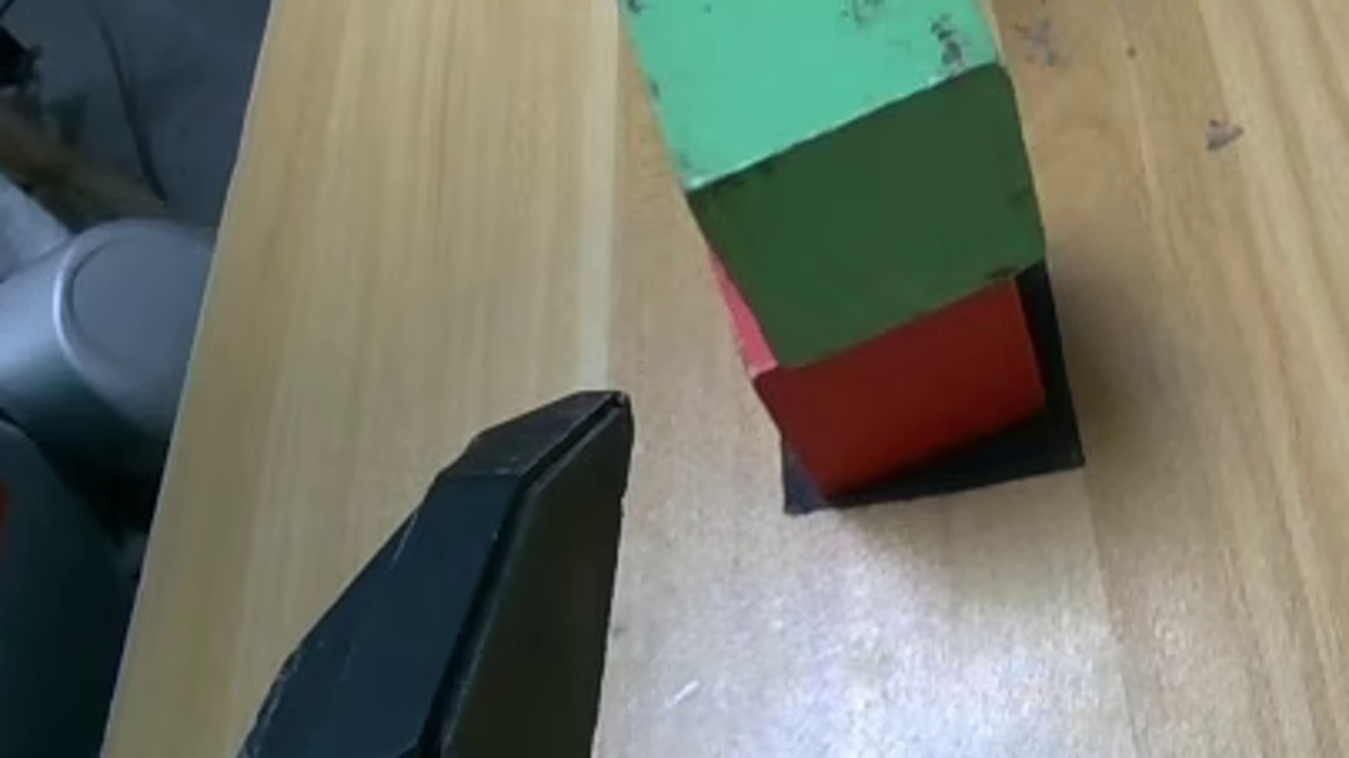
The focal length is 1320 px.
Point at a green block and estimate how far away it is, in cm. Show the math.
Pixel: (829, 85)
Edge pixels: (682, 185), (994, 50)
Apparent size = √((994 - 682)² + (185 - 50)²) = 340 px
Physical size ≈ 3.9 cm
Depth = focal length · physical size / apparent size = 1320 · 3.9 / 340 = 15.1 cm
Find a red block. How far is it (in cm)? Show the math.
Pixel: (946, 379)
Edge pixels: (757, 389), (1020, 301)
Apparent size = √((1020 - 757)² + (389 - 301)²) = 277 px
Physical size ≈ 4.0 cm
Depth = focal length · physical size / apparent size = 1320 · 4.0 / 277 = 19.1 cm
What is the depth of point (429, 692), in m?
0.08
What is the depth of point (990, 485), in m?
0.21
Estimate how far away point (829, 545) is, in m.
0.21
